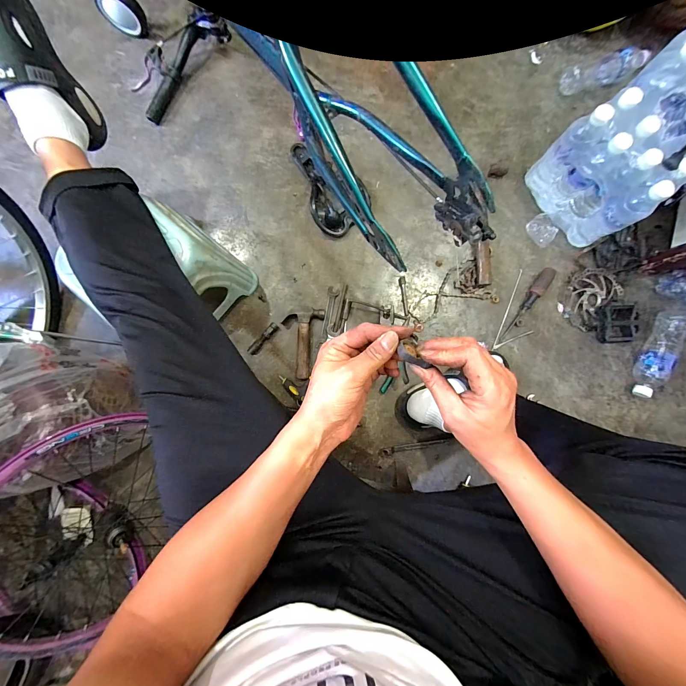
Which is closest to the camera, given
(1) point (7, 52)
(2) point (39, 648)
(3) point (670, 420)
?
(1) point (7, 52)

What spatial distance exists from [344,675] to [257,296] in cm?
70.1

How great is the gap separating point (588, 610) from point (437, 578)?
13.2 centimetres

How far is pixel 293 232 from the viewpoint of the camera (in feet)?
2.616

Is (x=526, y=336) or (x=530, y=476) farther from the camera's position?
(x=526, y=336)

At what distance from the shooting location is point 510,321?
769 mm

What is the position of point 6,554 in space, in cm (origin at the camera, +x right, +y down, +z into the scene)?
(-80.1, 50.3, 73.6)

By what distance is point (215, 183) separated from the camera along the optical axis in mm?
805

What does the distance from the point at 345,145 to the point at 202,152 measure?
37.8cm

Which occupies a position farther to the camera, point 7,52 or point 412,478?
point 412,478

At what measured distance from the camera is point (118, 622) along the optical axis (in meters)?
0.250

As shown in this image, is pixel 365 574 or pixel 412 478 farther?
pixel 412 478

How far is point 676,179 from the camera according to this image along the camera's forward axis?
1.898 ft

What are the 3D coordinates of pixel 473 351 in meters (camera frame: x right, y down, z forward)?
(0.119, 0.008, 0.282)

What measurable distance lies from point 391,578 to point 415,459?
43.8 cm

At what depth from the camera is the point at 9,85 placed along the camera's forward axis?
0.474 meters

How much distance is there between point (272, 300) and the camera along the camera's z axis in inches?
30.66

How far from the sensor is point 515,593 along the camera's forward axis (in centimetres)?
32.7

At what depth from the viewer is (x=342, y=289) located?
0.777 metres

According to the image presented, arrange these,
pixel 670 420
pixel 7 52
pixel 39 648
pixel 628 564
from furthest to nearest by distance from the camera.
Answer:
1. pixel 670 420
2. pixel 39 648
3. pixel 7 52
4. pixel 628 564

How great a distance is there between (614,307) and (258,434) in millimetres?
838

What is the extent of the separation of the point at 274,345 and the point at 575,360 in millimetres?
743

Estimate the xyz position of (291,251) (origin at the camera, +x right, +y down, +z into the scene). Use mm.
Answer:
(-132, -236, 796)
